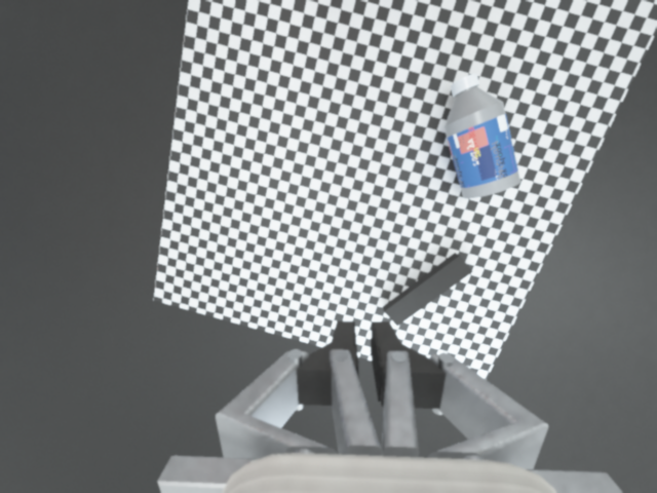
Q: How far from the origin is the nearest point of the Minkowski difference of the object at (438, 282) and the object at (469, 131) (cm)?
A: ~8.5cm
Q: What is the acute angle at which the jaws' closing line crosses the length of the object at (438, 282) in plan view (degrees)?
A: ~41°
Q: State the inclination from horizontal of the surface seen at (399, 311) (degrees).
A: ~0°
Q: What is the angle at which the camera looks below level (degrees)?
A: ~76°
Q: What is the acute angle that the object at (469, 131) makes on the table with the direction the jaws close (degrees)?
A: ~69°
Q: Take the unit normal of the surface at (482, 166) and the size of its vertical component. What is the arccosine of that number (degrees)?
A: ~29°
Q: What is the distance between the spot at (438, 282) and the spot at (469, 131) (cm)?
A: ~21.3cm
